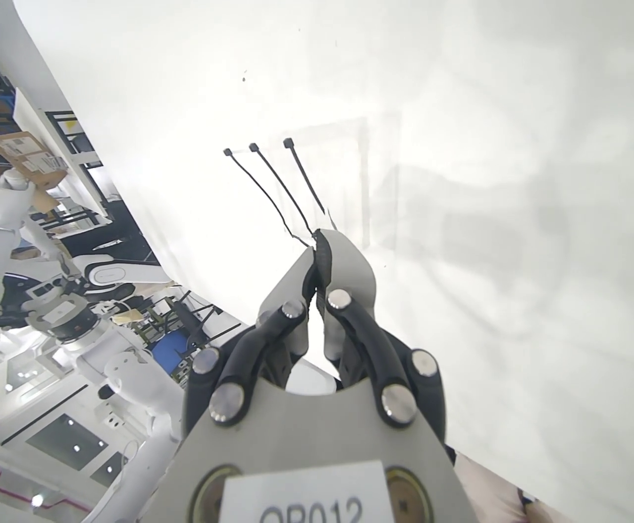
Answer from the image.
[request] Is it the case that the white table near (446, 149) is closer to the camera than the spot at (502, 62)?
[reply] no
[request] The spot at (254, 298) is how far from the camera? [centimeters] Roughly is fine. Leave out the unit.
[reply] 36
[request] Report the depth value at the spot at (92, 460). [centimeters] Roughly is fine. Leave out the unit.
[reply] 354
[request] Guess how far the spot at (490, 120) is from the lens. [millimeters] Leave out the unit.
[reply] 105
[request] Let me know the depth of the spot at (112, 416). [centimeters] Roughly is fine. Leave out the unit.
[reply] 376
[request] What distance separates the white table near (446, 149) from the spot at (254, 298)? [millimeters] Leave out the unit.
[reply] 319
